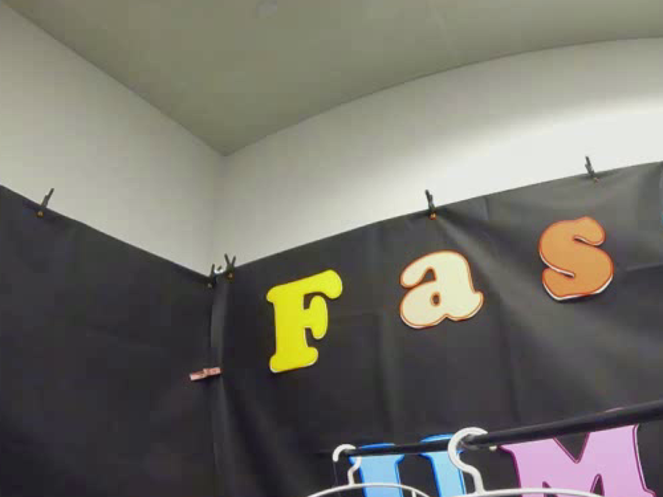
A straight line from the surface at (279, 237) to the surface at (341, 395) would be 1.09 metres long.
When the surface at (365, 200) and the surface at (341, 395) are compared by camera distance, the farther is the surface at (365, 200).
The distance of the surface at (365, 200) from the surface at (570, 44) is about 1.64 metres.
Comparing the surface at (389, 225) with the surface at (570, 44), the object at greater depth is the surface at (570, 44).
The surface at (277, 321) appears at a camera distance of 1.26 metres.
